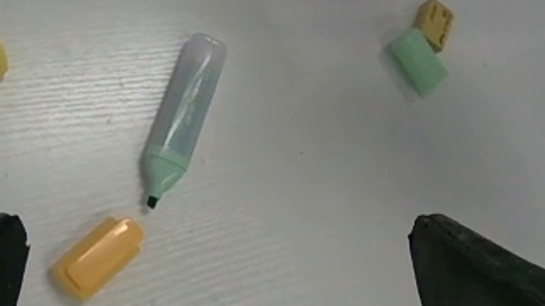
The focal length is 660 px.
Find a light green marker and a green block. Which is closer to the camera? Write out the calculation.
Light green marker: at (191, 91), depth: about 35.8 cm
Green block: at (417, 61), depth: about 42.8 cm
Compare the depths: 35.8 < 42.8
Closer to the camera: light green marker
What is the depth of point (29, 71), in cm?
33.5
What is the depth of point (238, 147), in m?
0.38
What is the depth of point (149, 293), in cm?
33.6
